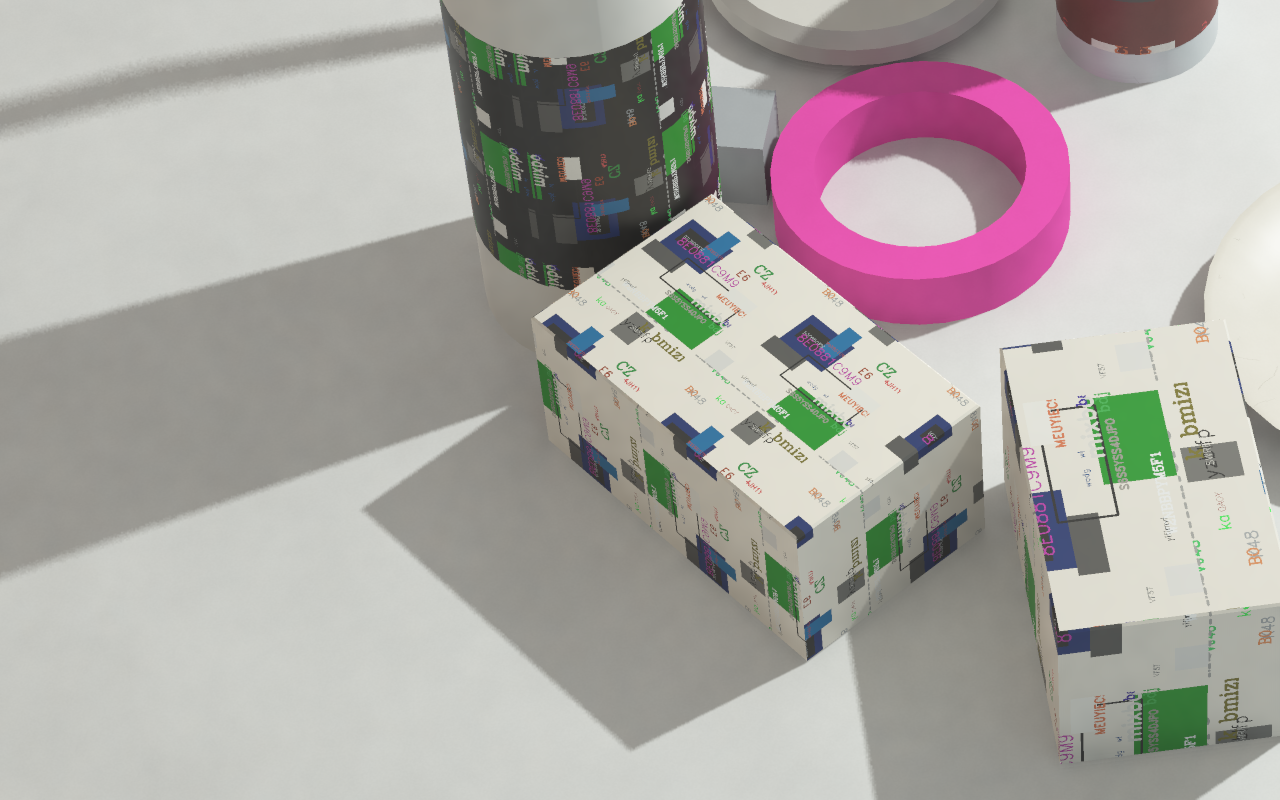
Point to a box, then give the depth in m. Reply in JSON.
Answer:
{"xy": [1143, 540], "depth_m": 1.524}

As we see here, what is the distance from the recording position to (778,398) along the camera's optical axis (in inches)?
62.25

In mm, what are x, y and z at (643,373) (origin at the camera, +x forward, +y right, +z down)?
(1593, 1, -9)

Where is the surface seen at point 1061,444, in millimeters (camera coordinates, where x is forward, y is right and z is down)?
(1552, 137, 14)

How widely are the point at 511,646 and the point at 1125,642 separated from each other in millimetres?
220

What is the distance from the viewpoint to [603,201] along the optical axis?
162.0cm

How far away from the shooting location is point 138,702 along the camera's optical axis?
1603mm

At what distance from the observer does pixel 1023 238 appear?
1.68 meters

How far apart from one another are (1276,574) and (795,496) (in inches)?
6.25

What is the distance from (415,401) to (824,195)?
0.562 feet

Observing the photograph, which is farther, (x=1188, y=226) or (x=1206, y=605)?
(x=1188, y=226)

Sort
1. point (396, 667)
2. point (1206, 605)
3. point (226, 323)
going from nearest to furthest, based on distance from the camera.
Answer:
point (1206, 605), point (396, 667), point (226, 323)

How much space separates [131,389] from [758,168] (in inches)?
9.37

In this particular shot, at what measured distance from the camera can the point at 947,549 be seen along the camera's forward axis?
161.2 centimetres

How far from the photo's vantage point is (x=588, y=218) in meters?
1.63

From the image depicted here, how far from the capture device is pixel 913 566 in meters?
1.60

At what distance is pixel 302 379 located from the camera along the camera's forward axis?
1692 millimetres
